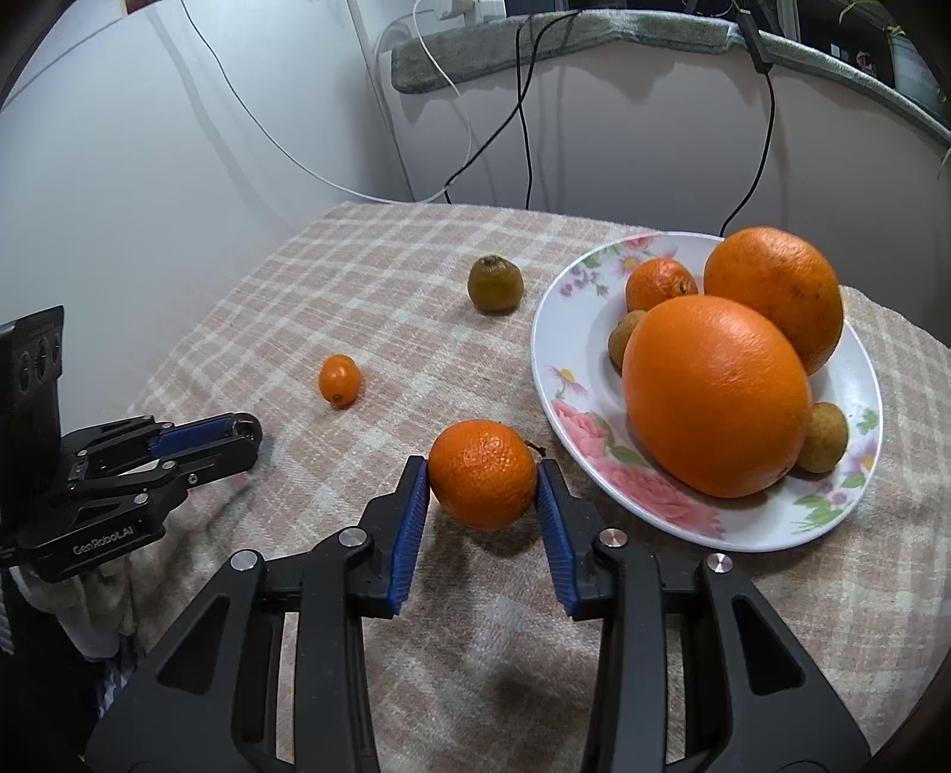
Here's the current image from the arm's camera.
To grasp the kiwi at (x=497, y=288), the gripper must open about 32 mm.
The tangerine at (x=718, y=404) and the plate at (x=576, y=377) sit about 66 mm from each other.
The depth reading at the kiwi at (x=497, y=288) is 203 mm.
